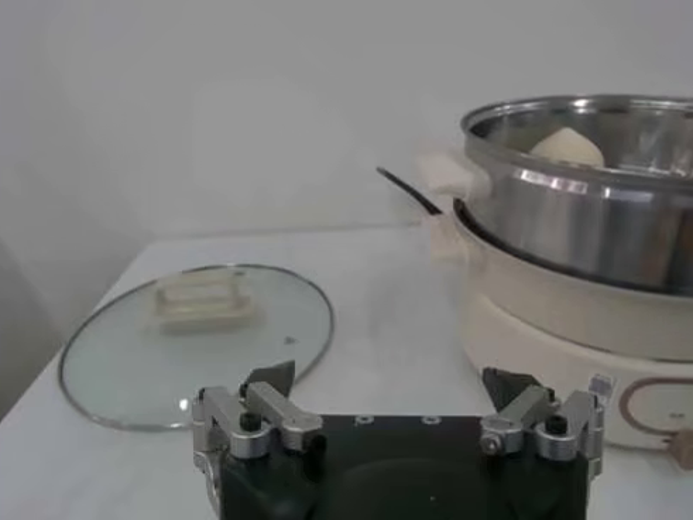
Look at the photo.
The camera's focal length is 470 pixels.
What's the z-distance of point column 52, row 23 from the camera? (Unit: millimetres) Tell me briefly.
I'd estimate 588 millimeters.
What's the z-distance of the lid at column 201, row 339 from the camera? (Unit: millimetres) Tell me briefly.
I'd estimate 487 millimeters.
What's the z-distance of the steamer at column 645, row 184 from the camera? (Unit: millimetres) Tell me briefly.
I'd estimate 257 millimeters.
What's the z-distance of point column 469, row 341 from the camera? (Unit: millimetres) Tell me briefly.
I'd estimate 415 millimeters.
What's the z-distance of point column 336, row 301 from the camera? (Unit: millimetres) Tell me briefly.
I'd estimate 548 millimeters.
